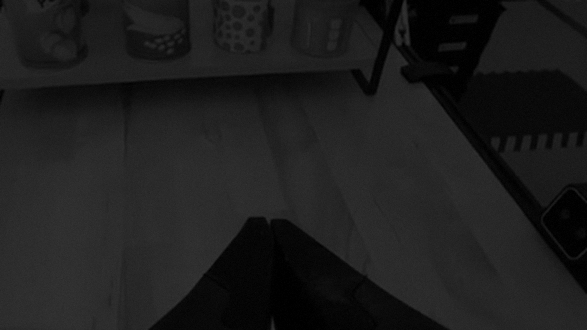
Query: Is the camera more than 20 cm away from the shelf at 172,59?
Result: Yes.
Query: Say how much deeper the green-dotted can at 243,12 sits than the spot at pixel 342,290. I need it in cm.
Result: 39.3 cm.
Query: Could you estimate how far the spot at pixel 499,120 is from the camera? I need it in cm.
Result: 204.5 cm.
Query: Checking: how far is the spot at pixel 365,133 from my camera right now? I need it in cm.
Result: 49.8 cm.
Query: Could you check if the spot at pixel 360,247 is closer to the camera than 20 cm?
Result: No.
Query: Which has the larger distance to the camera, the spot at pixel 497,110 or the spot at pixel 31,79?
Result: The spot at pixel 497,110.
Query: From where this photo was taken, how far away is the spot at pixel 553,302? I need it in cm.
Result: 37.8 cm.
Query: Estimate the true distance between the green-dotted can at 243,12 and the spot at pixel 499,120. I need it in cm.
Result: 180.3 cm.
